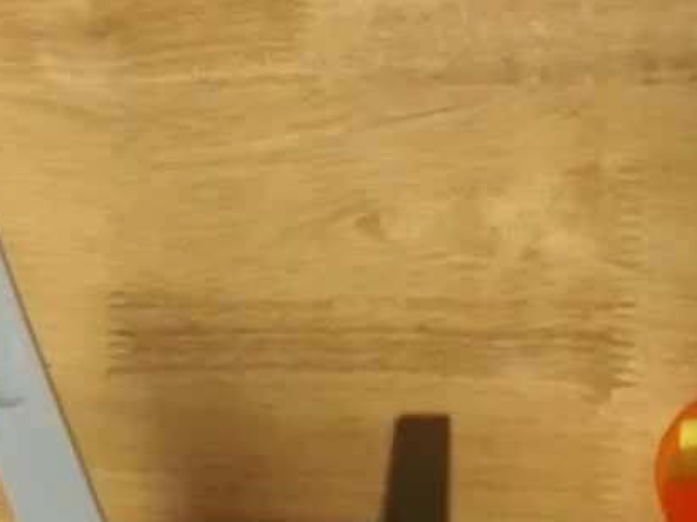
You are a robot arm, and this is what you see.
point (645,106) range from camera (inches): 11
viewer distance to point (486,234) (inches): 12
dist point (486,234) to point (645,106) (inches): 2
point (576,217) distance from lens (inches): 12
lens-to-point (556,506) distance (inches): 12
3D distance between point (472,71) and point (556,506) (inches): 4
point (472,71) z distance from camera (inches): 12
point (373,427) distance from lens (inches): 12
